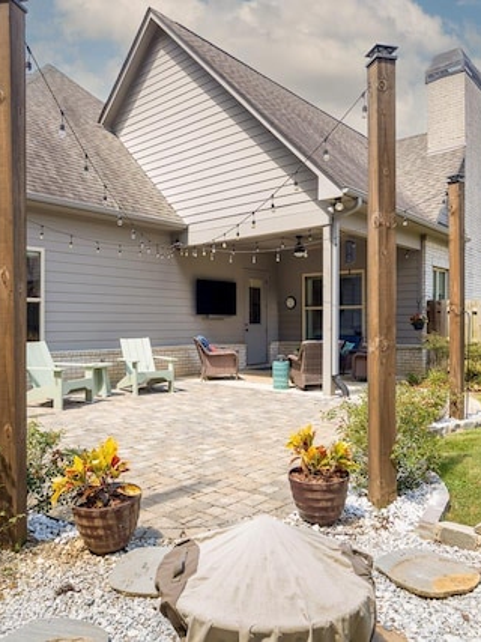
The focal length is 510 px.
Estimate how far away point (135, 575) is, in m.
2.627
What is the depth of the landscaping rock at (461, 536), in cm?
303.1
